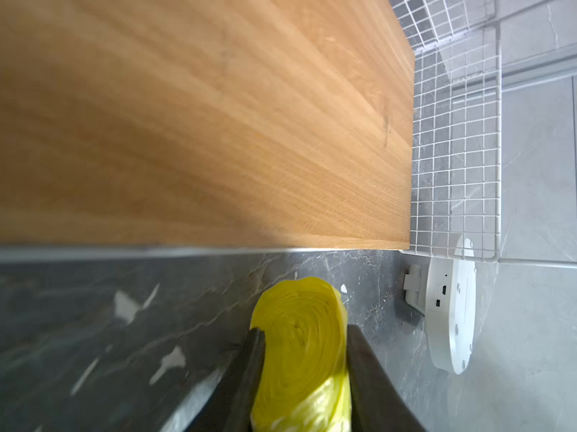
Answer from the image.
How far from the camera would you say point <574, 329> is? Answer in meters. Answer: Looks like 0.366 m.
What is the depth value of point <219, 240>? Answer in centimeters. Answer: Estimated at 8.4 cm.
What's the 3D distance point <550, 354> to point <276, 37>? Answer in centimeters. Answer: approx 59.7 cm
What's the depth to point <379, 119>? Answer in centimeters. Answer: Depth: 17.3 cm.
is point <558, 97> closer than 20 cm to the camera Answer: No.
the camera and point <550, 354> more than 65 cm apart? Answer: No.
